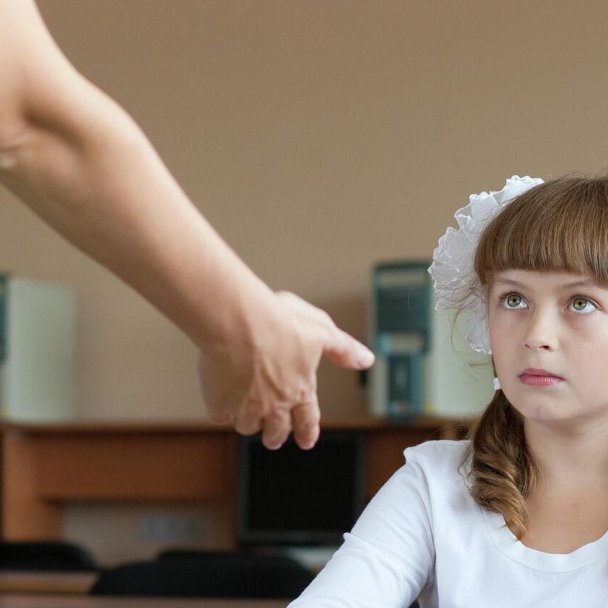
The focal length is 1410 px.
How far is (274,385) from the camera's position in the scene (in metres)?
0.93

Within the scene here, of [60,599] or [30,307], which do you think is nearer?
[60,599]

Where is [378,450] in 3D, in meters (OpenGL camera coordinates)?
(0.29, -0.56, -5.44)

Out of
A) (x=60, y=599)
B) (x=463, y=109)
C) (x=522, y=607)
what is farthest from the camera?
(x=463, y=109)

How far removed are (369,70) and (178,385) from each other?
153cm

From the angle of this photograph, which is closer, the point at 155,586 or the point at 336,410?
the point at 155,586

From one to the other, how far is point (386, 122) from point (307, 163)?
0.37 metres

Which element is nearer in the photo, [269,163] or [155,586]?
[155,586]

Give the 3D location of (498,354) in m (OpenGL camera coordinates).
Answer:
(0.23, -0.06, -1.71)

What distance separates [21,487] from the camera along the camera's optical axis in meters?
5.87

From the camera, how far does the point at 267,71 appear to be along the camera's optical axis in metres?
5.92

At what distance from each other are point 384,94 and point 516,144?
588 millimetres

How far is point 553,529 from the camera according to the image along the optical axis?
173 centimetres

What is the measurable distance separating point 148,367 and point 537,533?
14.3ft

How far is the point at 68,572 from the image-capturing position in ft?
14.9

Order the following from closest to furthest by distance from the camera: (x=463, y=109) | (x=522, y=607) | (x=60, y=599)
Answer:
1. (x=522, y=607)
2. (x=60, y=599)
3. (x=463, y=109)

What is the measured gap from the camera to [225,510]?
5.83m

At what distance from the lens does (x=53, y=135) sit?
2.60 ft

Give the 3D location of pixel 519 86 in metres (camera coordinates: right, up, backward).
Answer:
(0.85, 0.86, -5.58)

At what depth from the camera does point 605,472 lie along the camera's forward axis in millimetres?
1763

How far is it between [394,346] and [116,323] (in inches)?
54.8

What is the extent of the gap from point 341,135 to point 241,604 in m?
3.23

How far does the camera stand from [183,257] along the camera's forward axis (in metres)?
0.83
